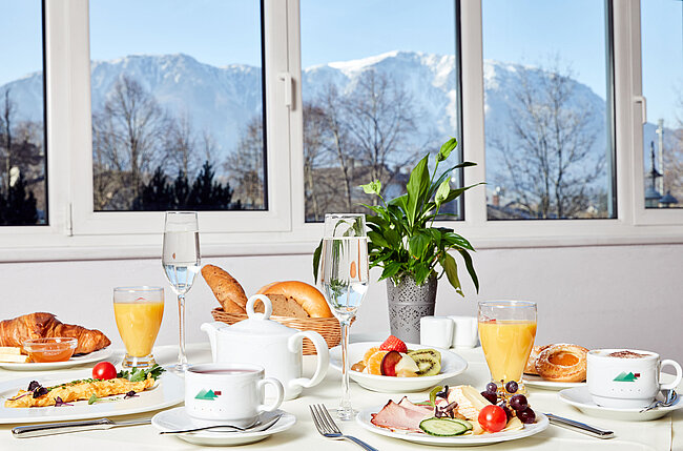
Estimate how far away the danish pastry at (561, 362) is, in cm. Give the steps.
Edge pixels: (534, 362), (586, 362)
True size across the view: about 8.4 cm
Size in the image = 586 - 534 = 52 px
Focal length: about 710 px
Distance = focal length * true size / size in the image = 710 * 8.4 / 52 = 114.7 cm
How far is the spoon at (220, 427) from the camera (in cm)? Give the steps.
Edge pixels: (160, 434), (282, 414)
True size across the view: about 14.2 cm
Size in the image = sqrt((282 - 160)^2 + (434 - 414)^2) = 124 px
Distance = focal length * true size / size in the image = 710 * 14.2 / 124 = 81.3 cm
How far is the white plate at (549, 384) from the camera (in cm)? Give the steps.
Edge pixels: (522, 377), (585, 384)
True size across the view: about 9.8 cm
Size in the image = sqrt((585 - 522)^2 + (384 - 377)^2) = 63 px
Distance = focal length * true size / size in the image = 710 * 9.8 / 63 = 110.4 cm
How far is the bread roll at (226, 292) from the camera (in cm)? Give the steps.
Edge pixels: (210, 264), (241, 314)
True size across the view: about 12.7 cm
Size in the image = sqrt((241 - 210)^2 + (314 - 264)^2) = 59 px
Distance = focal length * true size / size in the image = 710 * 12.7 / 59 = 152.8 cm
